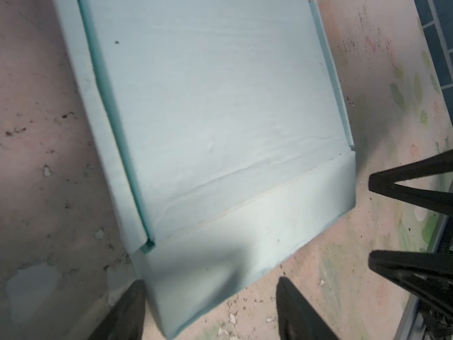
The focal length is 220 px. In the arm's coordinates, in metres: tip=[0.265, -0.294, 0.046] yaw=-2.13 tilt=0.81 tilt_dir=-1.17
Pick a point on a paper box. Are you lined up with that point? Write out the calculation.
Paper box: at (210, 98)
Spot straight below the gripper: (207, 288)
Error right in the picture ~ 0.001 m
Error up in the picture ~ 0.078 m
Picture right, in the arm's axes = (cos(yaw), sin(yaw)) = (cos(-2.13), sin(-2.13)) = (-0.531, -0.848)
Picture up, in the arm's axes = (-sin(yaw), cos(yaw)) = (0.848, -0.531)
Move = error right * picture right + error up * picture up = 0.001 * (-0.531, -0.848) + 0.078 * (0.848, -0.531) = (0.066, -0.042) m
Goal = tip + move = (0.265, -0.294) + (0.066, -0.042) = (0.331, -0.336) m
Length of the move = sqrt(0.066**2 + (-0.042)**2) = 0.078 m
Lined up (within 0.02 m)? 0.078 >= 0.02, so no
